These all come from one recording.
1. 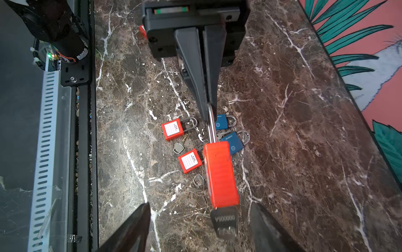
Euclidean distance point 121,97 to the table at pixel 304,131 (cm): 49.7
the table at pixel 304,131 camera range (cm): 37.9
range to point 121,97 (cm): 37.6
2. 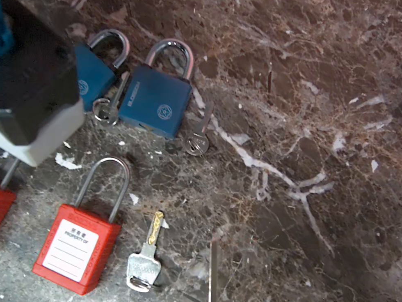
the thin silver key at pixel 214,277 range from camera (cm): 18.5
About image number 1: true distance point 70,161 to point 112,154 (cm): 9.1
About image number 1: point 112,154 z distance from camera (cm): 33.5
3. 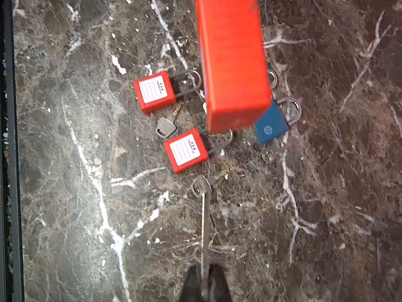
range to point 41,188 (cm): 29.2
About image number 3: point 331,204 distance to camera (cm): 29.8
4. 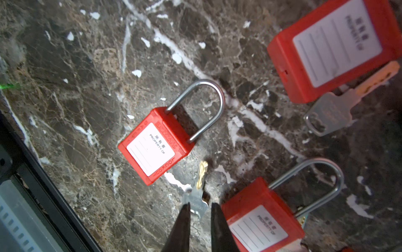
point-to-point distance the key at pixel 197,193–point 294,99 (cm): 10.0
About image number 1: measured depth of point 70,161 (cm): 32.3
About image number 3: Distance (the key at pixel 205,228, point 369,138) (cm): 25.3
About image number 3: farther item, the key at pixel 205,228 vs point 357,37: point 357,37
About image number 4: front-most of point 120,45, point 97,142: point 120,45
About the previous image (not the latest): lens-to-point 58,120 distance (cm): 30.5
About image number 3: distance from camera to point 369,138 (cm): 31.2
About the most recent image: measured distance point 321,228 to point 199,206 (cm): 9.6
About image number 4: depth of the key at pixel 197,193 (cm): 12.5
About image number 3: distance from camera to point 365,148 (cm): 31.0
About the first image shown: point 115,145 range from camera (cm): 34.1
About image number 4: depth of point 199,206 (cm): 12.7
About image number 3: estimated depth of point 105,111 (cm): 30.8
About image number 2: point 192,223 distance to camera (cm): 20.1
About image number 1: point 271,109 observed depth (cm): 39.1
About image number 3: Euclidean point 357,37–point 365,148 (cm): 15.4
